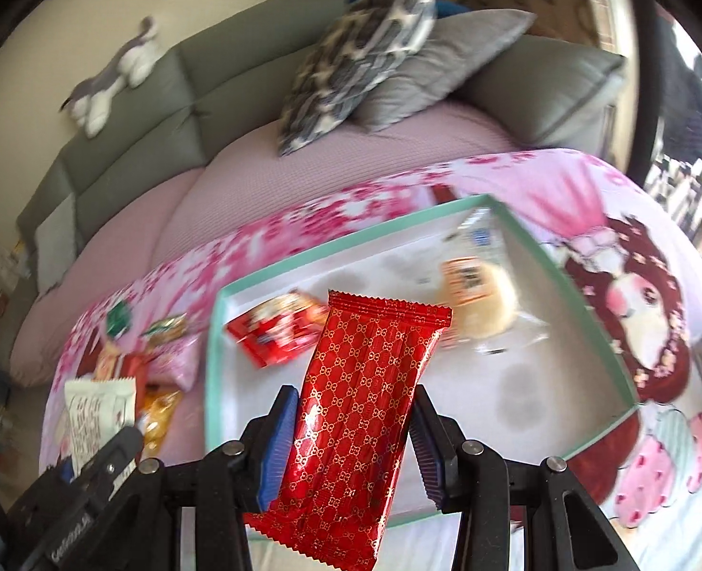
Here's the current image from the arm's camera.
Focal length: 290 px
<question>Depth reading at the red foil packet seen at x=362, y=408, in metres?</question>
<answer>~0.11 m</answer>
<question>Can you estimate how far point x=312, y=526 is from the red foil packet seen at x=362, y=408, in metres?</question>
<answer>~0.05 m</answer>
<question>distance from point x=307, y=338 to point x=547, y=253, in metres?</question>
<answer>~0.21 m</answer>
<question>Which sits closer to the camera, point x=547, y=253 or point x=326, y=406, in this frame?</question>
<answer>point x=326, y=406</answer>
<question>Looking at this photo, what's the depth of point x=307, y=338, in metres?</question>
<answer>~0.22 m</answer>
